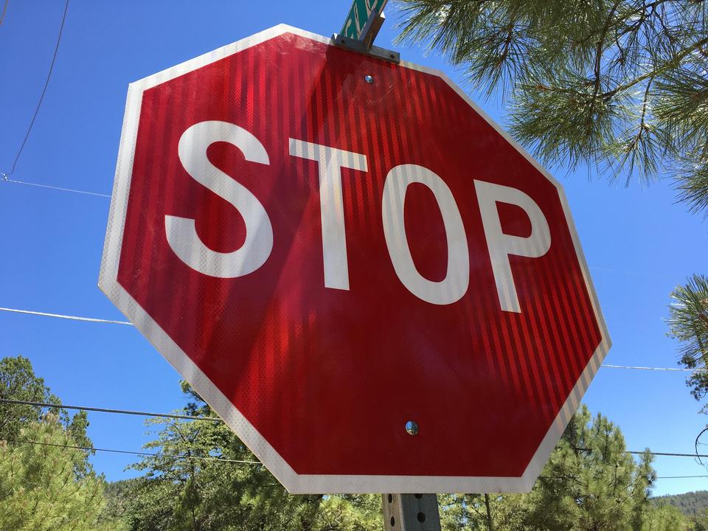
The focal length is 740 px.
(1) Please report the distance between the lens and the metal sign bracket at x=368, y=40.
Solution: 1312 mm
